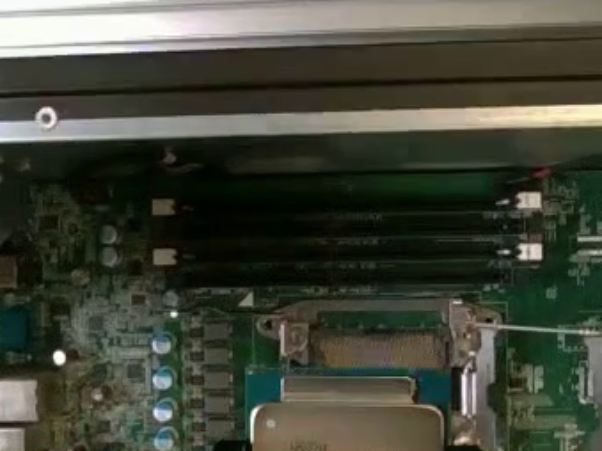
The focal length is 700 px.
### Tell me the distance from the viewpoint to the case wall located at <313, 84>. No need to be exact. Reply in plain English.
The case wall located at <313, 84> appears at a camera distance of 15 cm.

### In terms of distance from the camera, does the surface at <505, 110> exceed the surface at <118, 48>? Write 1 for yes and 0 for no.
0

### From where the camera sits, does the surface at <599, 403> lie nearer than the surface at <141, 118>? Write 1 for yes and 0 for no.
0

